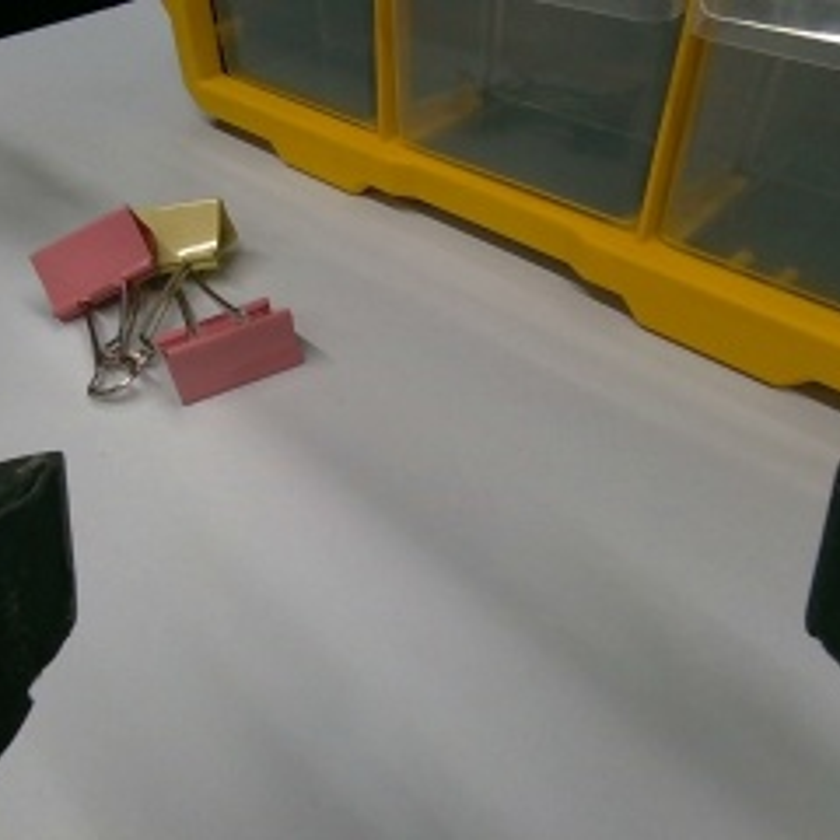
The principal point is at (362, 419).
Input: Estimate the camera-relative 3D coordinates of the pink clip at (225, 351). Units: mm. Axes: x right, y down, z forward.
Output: [-43, -22, 243]
